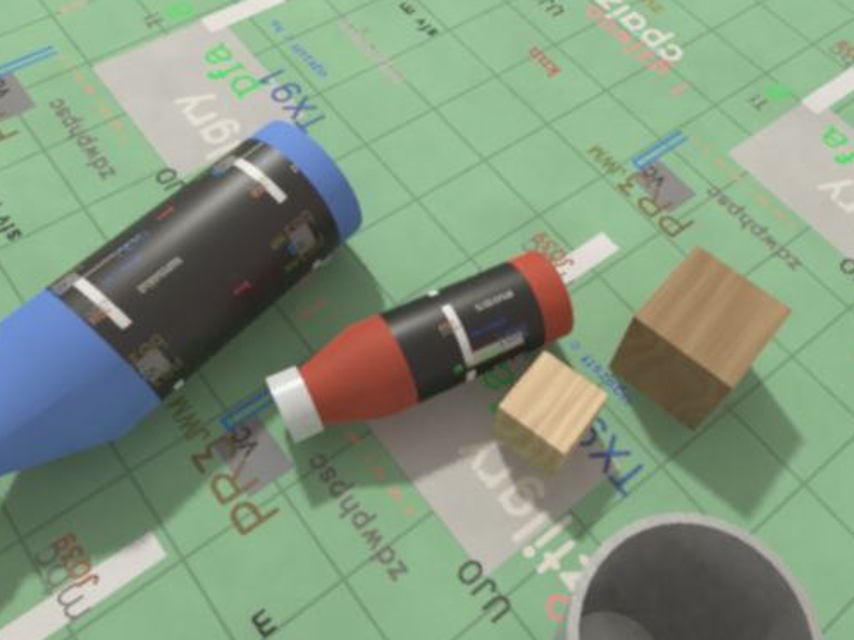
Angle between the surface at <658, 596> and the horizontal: 84°
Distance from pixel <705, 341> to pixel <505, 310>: 86mm
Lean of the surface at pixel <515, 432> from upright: 0°
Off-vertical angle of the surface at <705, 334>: 90°
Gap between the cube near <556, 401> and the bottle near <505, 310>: 8mm
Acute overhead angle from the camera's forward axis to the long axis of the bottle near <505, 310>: 64°
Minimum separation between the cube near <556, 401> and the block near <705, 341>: 29mm
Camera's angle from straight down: 29°
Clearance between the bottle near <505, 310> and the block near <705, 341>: 22mm
